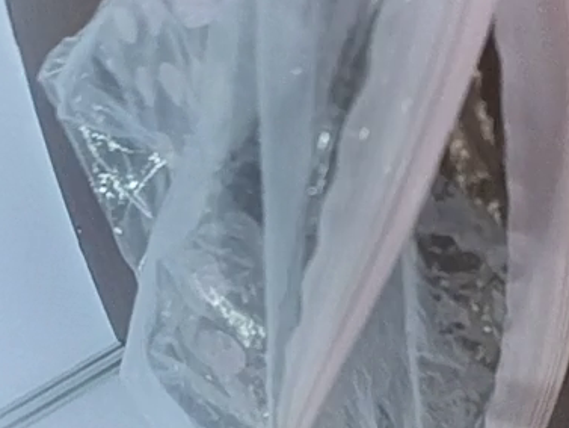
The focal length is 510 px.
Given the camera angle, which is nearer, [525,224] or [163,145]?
[525,224]

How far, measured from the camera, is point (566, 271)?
0.449ft

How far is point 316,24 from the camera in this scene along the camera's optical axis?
0.171 meters

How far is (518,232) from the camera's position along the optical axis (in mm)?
143

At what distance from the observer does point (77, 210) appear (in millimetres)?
566

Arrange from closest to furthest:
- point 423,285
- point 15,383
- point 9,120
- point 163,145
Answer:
point 423,285, point 163,145, point 9,120, point 15,383

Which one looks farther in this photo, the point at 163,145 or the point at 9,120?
the point at 9,120

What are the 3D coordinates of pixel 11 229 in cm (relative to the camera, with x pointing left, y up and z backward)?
(35.3, -2.0, -59.2)

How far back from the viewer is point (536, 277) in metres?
0.146

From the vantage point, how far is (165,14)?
0.240m

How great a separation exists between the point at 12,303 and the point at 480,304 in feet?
2.100

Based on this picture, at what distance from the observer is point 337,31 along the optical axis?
16.5 cm

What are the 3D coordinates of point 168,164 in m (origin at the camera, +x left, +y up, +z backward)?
(0.067, 0.029, -0.288)

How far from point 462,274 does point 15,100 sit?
22.25 inches

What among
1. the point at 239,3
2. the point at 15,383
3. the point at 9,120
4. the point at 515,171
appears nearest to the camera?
the point at 515,171

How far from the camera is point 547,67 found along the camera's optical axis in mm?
117

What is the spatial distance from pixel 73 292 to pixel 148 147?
472mm

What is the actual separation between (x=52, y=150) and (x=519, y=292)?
0.550 meters

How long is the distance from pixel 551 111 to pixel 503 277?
0.058 m

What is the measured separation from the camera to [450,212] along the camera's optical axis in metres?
0.154

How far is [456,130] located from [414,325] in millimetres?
79

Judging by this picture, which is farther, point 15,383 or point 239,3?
point 15,383

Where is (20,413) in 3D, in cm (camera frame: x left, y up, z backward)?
(39.3, -29.9, -64.9)
